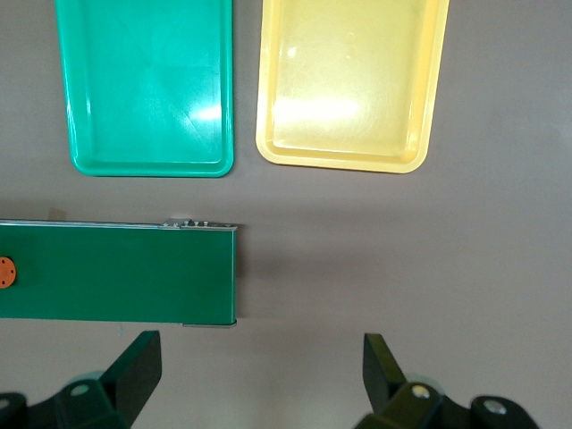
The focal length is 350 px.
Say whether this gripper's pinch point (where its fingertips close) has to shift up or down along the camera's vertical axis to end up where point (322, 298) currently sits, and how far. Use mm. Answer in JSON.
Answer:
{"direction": "down", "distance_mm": 84}

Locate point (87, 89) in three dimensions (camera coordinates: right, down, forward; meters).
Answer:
(-0.314, -0.197, 0.535)

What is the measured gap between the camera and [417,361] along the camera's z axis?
62.5 cm

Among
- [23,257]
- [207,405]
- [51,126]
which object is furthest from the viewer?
[207,405]

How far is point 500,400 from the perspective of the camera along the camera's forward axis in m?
0.097

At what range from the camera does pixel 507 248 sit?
0.587 meters

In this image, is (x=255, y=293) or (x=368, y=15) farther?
(x=255, y=293)

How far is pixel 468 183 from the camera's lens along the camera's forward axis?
1.859ft

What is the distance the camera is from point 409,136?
0.549m

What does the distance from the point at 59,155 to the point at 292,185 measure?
38.0 centimetres

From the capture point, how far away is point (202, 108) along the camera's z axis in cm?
54.3

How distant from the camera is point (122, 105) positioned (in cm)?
54.2

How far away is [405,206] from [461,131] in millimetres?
147

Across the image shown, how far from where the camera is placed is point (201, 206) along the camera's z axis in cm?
57.0

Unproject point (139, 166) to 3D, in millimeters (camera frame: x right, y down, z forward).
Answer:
(-236, -78, 547)

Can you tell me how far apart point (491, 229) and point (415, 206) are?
0.138 meters

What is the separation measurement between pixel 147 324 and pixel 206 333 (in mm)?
103

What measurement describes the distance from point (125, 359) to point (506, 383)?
73.6 centimetres

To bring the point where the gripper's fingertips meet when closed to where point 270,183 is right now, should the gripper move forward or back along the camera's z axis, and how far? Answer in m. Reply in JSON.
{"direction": "forward", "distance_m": 0.400}

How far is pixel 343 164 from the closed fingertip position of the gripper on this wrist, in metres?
0.415

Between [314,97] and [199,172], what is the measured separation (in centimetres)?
21.4

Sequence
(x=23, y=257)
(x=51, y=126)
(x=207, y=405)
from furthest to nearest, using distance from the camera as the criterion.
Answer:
(x=207, y=405), (x=51, y=126), (x=23, y=257)

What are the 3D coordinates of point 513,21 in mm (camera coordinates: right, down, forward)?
(343, -295, 522)

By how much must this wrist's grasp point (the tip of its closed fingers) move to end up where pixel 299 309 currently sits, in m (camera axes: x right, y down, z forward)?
(0.031, 0.104, 0.441)

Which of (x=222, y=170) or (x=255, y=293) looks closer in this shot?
(x=222, y=170)

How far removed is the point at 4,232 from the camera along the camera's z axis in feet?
1.653

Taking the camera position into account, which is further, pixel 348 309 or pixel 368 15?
pixel 348 309
